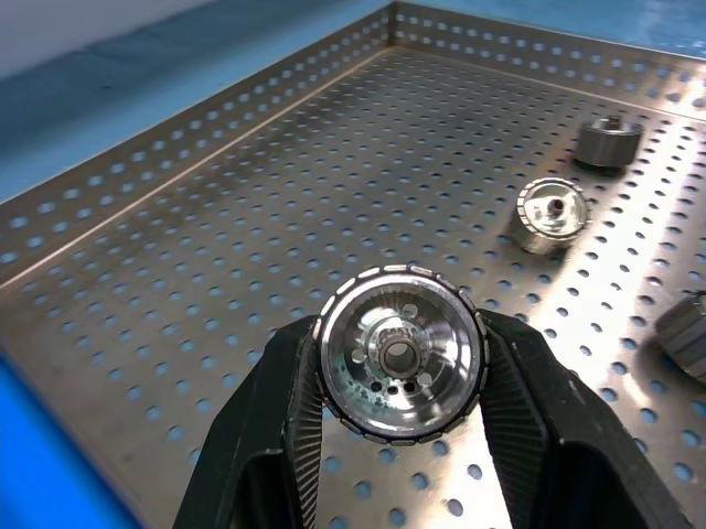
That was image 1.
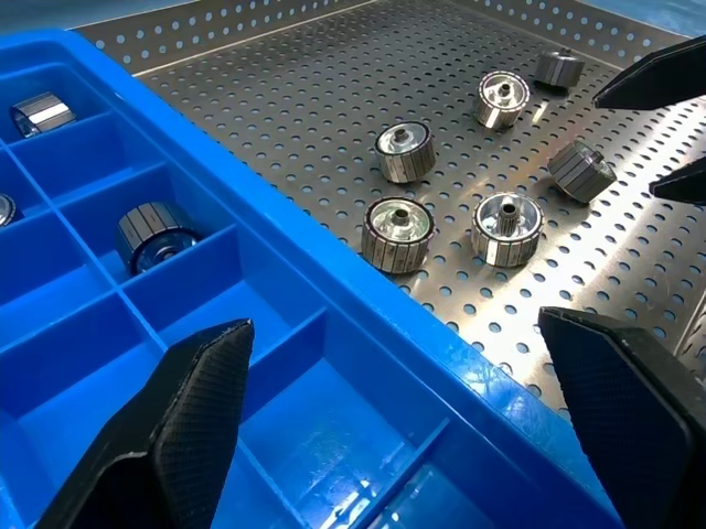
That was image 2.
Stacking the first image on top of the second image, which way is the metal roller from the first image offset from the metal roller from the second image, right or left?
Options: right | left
right
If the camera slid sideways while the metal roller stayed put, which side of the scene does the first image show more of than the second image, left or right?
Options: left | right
left
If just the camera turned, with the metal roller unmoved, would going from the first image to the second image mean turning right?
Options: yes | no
yes
